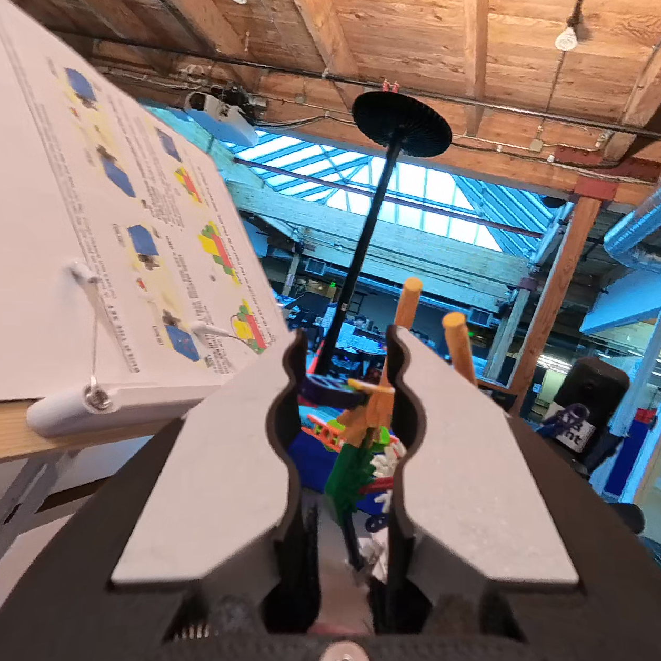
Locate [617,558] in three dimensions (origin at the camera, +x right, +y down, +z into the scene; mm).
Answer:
(44, 35, 59)

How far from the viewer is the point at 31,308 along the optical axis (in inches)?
8.05

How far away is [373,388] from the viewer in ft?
0.591

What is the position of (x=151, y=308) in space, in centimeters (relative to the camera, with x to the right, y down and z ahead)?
(-11.5, -1.1, 28.3)

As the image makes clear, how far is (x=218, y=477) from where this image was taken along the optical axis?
77mm

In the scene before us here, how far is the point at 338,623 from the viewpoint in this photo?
1.062 ft

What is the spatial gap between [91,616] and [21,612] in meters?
0.010

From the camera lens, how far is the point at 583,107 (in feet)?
12.287

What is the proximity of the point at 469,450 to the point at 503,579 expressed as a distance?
27mm

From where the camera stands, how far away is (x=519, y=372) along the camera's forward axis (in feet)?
12.976

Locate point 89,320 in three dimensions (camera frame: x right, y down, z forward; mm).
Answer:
(-126, -3, 232)

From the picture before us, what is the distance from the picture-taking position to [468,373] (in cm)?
15.9

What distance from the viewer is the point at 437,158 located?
176.01 inches

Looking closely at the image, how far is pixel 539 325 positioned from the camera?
3.932m
